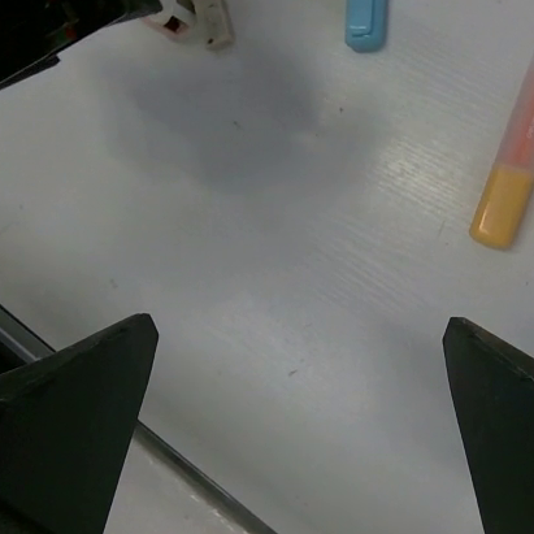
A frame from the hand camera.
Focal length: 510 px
To be level with the blue marker, the gripper must still advance 22.7 centimetres.
With the gripper as reference, the blue marker sits to the right.
